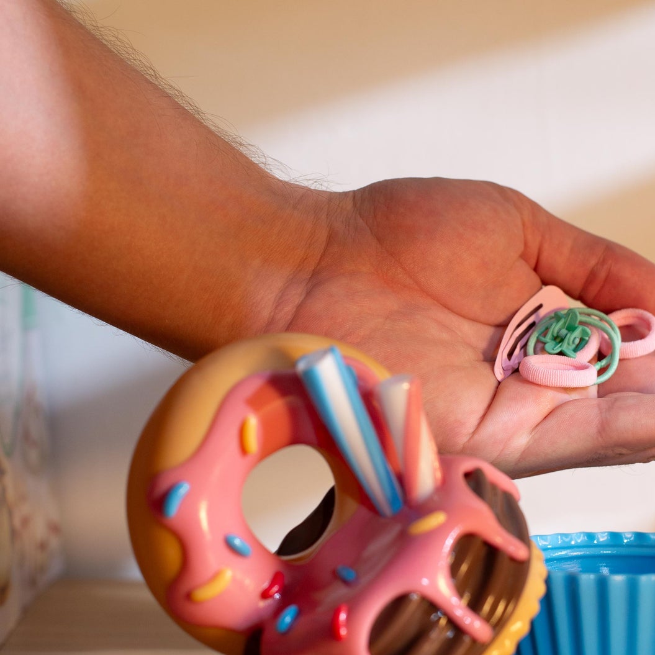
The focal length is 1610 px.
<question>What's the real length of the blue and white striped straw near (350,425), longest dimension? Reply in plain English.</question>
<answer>The longest side of the blue and white striped straw near (350,425) is approximately 5.1 centimetres.</answer>
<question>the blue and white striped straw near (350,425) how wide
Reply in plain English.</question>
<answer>In reality, the blue and white striped straw near (350,425) is 1.2 centimetres wide.</answer>
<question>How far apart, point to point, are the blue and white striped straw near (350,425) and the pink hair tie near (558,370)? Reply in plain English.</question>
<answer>The direct distance between the blue and white striped straw near (350,425) and the pink hair tie near (558,370) works out to 15.6 centimetres.</answer>
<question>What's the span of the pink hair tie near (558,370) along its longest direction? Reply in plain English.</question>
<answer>Judging from the image, the pink hair tie near (558,370) is about 2.9 centimetres long.</answer>
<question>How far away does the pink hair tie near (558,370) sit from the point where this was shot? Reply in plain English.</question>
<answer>In camera coordinates, the pink hair tie near (558,370) has a depth of 59.3 centimetres.</answer>
